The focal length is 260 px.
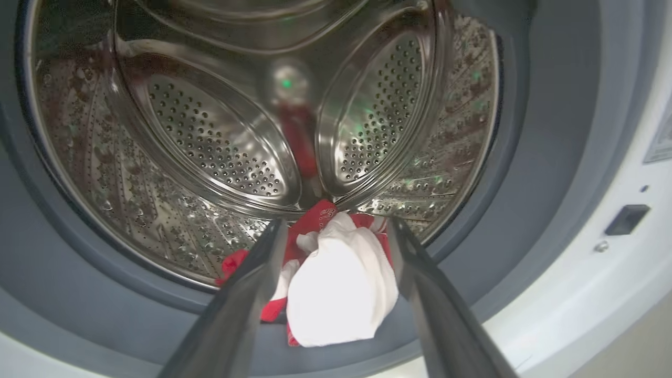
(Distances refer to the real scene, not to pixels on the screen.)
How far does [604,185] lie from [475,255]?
3.15 inches

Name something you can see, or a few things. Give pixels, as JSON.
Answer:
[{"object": "clothes", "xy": [339, 294]}]

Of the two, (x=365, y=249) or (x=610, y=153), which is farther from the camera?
(x=365, y=249)

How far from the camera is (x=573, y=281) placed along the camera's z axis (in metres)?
0.16

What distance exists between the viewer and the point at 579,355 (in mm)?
190

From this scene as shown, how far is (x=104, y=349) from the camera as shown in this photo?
5.97 inches

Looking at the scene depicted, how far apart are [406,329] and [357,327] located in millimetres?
40

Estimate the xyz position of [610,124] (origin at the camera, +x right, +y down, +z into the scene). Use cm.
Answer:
(10.2, -2.2, 9.0)

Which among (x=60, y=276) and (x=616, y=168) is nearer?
(x=616, y=168)

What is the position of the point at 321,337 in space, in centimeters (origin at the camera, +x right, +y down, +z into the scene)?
(-1.2, 12.3, 20.2)

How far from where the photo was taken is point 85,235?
7.00 inches

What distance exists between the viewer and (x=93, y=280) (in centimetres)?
16.8

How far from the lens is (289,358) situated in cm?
20.3

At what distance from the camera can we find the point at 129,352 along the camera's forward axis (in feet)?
0.53

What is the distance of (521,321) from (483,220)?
87mm

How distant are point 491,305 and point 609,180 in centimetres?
9.6

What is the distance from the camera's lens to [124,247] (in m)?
0.21

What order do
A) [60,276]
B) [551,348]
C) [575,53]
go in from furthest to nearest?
[551,348] > [60,276] > [575,53]
